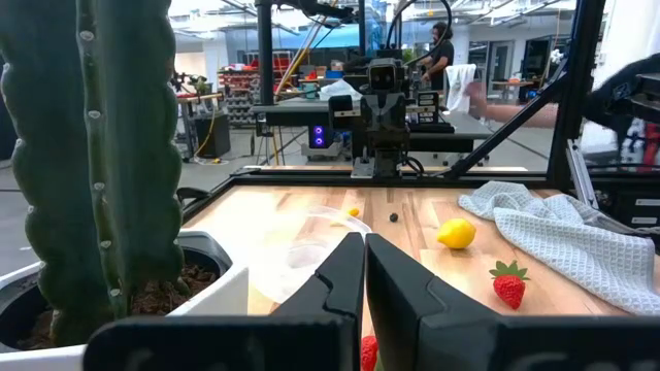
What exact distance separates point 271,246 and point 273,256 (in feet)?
0.063

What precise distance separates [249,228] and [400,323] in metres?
0.442

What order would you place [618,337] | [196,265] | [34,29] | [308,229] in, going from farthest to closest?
1. [308,229]
2. [196,265]
3. [34,29]
4. [618,337]

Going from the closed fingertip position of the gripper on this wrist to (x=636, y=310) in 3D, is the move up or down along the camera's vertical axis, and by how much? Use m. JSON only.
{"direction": "down", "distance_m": 0.096}

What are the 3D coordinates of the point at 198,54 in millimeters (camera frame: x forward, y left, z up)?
(3967, 1602, 1616)

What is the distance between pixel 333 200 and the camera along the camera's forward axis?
0.580 metres

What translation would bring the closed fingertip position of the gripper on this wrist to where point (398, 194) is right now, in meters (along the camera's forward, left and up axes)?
(0.488, -0.108, 0.010)

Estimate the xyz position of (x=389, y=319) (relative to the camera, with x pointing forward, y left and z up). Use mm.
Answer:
(74, -13, -29)

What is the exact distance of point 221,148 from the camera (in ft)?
11.763

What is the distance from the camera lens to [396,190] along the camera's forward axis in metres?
0.622

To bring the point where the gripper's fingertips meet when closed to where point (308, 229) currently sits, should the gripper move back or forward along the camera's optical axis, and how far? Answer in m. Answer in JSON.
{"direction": "forward", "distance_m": 0.368}

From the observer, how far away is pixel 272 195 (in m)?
0.603

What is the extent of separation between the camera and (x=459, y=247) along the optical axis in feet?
1.423

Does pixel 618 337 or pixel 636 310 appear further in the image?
pixel 636 310

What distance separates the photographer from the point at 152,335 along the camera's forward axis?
35 mm

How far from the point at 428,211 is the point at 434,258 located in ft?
0.435

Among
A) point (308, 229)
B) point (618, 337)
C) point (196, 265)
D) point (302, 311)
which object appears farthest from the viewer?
point (308, 229)

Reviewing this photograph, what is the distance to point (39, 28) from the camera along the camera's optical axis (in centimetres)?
15.4

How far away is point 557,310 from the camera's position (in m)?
0.323

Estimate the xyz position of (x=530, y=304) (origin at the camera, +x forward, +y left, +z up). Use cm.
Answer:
(33.3, -19.9, -11.6)

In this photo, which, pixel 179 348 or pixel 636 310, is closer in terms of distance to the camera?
pixel 179 348

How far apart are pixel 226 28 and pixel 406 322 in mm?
4392

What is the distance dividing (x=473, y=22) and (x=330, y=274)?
13.829 feet

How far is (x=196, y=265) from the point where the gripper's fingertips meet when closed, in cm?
19.1

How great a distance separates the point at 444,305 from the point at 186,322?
0.148 ft

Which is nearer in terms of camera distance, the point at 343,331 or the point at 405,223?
the point at 343,331

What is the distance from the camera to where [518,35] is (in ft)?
11.413
